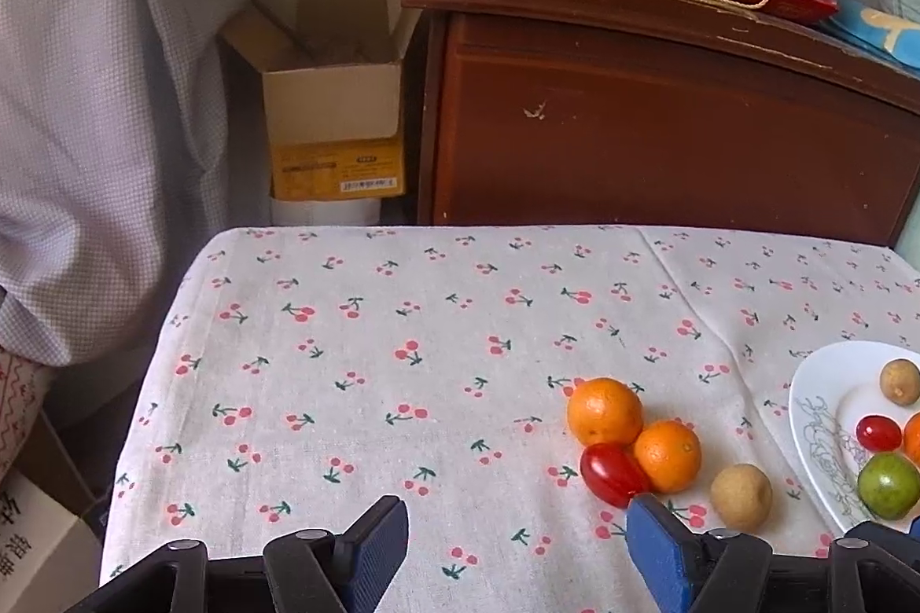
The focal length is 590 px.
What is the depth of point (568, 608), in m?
0.195
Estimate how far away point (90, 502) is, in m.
0.436
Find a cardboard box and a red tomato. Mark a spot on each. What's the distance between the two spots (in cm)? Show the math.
Cardboard box: pixel (328, 75), depth ≈ 44.1 cm
Red tomato: pixel (612, 473), depth ≈ 22.6 cm
Offset across the image ≈ 35.3 cm
Depth offset = 44.1 - 22.6 = 21.5 cm
Distance = √(offset across the image² + depth offset²) = √(35.3² + 21.5²) = 41.3 cm
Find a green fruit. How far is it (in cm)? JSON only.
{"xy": [892, 483], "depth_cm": 22.0}
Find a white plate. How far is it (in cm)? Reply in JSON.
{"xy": [834, 387], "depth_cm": 29.4}
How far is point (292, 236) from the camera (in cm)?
34.3
